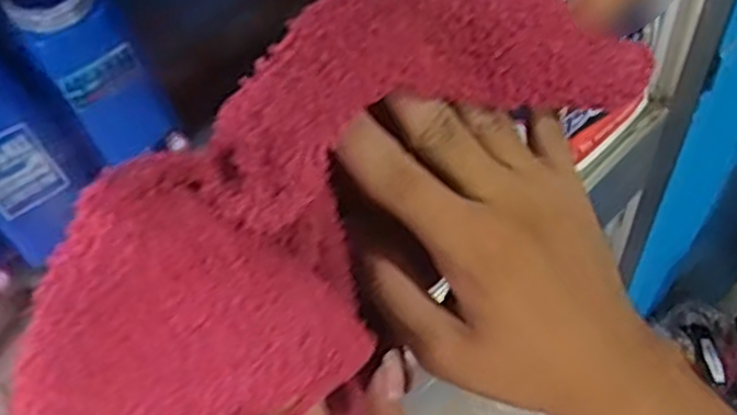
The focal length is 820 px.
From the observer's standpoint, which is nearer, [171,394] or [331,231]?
[171,394]

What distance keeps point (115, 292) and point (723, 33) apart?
442 mm

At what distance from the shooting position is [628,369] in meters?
0.301

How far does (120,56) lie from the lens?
1.351 m

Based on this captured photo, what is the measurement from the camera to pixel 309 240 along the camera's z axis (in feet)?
0.888

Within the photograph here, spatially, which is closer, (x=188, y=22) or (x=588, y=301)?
(x=588, y=301)

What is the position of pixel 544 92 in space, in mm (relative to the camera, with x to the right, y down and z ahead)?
(60, -39, 277)

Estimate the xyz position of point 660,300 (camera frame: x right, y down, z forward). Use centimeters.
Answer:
(40.0, 12.6, 107.3)

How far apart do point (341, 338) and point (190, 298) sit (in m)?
0.045

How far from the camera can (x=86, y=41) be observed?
1.316 meters

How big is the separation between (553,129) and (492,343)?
85 millimetres

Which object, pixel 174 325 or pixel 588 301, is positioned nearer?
pixel 174 325

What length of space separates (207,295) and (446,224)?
85 millimetres

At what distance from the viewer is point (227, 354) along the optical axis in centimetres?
23.5

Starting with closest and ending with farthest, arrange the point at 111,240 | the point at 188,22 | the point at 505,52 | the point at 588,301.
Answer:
the point at 111,240 < the point at 505,52 < the point at 588,301 < the point at 188,22

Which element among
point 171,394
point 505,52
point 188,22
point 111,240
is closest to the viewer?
point 111,240

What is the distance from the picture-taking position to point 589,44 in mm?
273

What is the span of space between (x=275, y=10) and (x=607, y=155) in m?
1.299

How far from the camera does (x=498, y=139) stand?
292 millimetres

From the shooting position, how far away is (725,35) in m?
0.526

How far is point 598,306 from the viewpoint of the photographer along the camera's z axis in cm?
30.3

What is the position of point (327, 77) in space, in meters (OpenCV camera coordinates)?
(-0.010, -0.033, 0.219)

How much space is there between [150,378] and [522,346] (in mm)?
126
